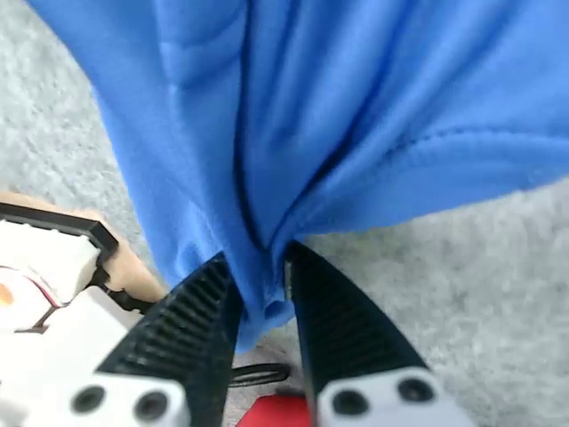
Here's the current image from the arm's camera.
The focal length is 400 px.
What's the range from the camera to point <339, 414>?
around 73 millimeters
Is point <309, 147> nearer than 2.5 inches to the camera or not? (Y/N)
N
